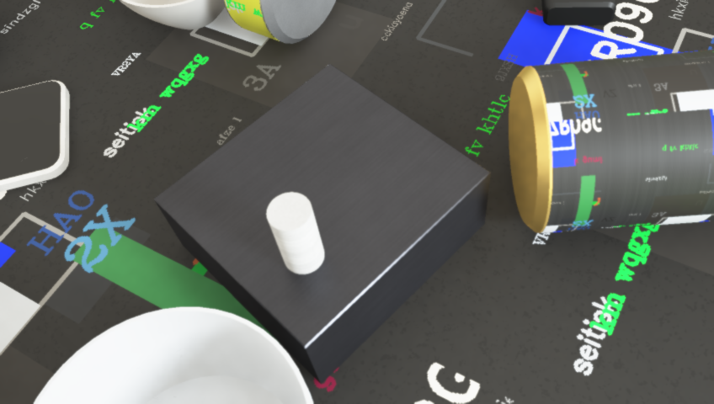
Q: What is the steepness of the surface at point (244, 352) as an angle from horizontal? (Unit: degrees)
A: 78
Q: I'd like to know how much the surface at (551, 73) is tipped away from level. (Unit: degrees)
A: 20
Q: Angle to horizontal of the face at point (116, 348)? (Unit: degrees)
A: 88
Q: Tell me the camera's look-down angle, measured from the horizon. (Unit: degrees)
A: 56
